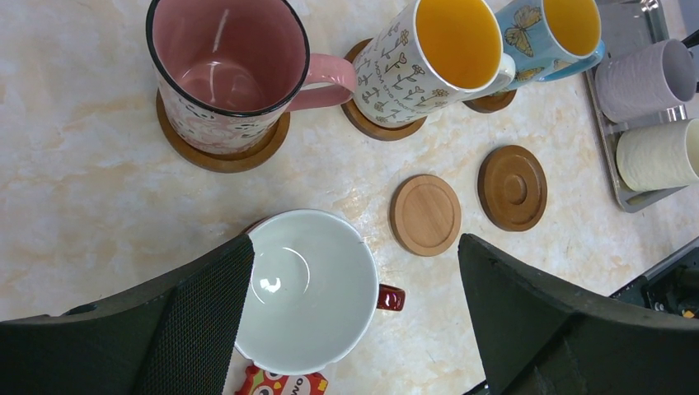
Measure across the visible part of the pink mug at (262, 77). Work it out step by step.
Actual span ≈ 12.0 cm
Edge pixels: (157, 77), (355, 77)
Span in the image = 355 − 157 = 198 px
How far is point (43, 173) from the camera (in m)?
0.258
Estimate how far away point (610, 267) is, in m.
0.526
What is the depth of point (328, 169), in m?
0.352
